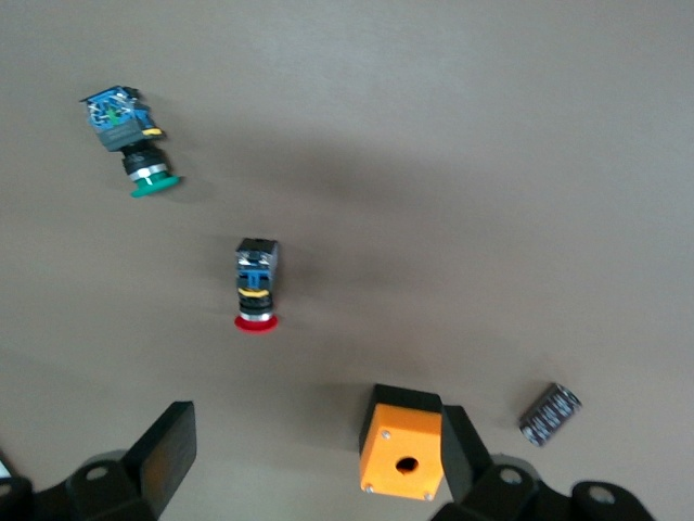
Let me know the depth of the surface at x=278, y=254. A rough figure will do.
38 cm.
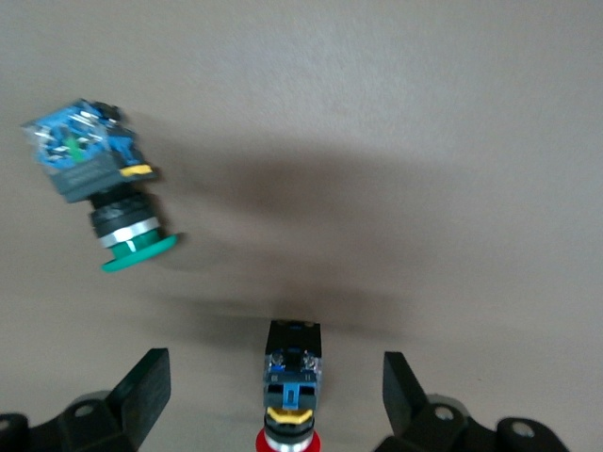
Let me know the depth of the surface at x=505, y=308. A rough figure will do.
21 cm.
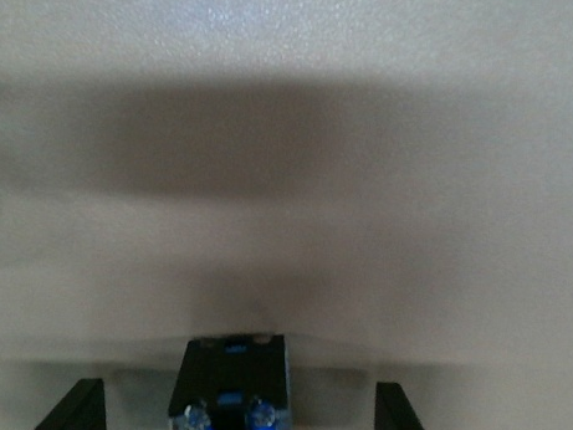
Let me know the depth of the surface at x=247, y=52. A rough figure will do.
12 cm.
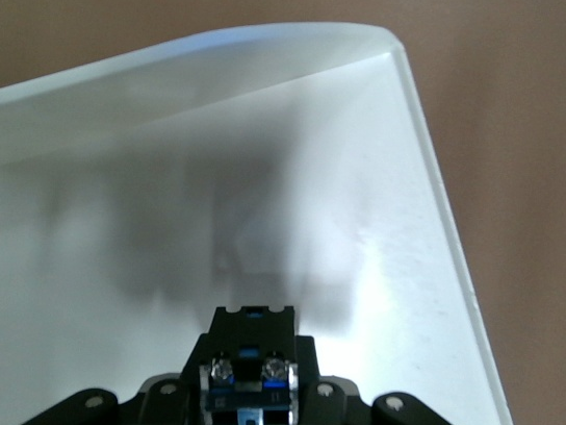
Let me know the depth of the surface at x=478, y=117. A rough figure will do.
21 cm.
